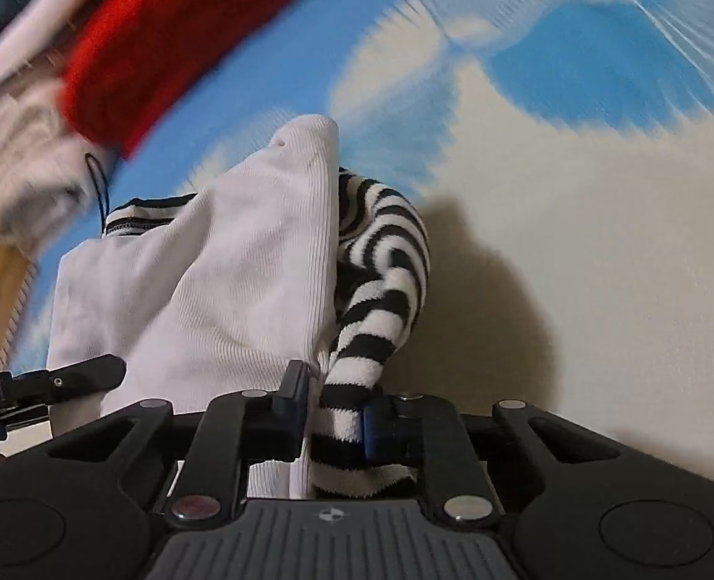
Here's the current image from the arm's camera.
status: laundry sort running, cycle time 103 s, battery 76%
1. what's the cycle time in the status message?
103 s
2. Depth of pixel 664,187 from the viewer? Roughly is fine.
17 centimetres.
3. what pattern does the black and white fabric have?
stripes
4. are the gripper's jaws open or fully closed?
open
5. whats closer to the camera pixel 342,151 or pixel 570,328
Pixel 570,328.
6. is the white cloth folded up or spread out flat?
folded up
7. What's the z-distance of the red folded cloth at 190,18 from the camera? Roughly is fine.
64 centimetres.
